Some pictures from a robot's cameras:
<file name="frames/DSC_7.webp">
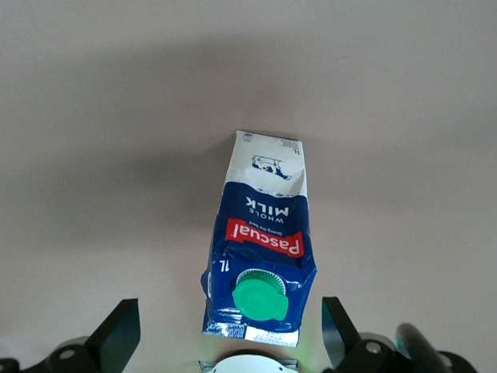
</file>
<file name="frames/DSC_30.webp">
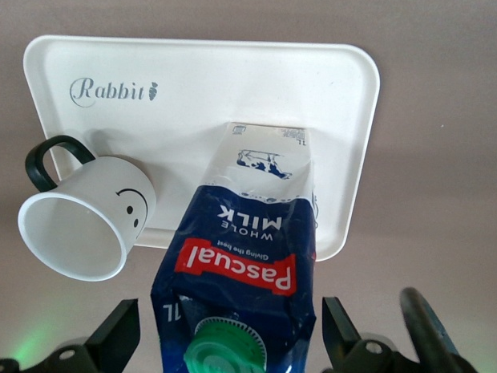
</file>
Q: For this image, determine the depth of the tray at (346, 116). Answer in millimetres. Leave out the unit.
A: 271
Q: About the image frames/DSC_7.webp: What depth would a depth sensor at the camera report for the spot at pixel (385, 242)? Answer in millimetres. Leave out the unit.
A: 426
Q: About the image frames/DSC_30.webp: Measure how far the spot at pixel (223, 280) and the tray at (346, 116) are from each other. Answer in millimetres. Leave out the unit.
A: 195
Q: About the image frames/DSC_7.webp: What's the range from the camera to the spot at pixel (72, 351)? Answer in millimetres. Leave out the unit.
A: 105
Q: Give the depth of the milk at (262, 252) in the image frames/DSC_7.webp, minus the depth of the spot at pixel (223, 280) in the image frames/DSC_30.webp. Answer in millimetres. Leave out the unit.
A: 67
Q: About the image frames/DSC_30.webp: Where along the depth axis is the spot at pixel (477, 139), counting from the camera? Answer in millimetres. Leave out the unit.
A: 270
